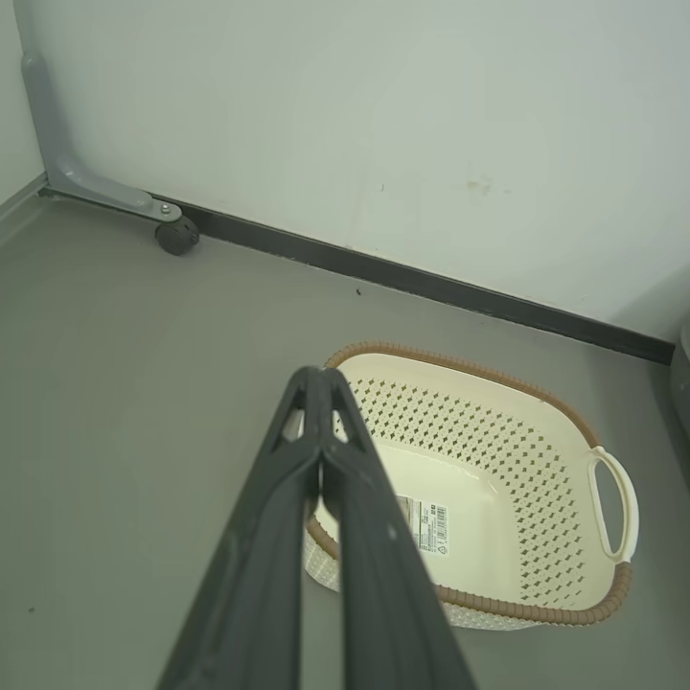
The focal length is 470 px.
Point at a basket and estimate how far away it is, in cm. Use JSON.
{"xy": [489, 448], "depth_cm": 55.9}
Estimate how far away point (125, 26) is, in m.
0.578
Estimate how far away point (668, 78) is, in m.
0.510
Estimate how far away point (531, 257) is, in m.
0.710
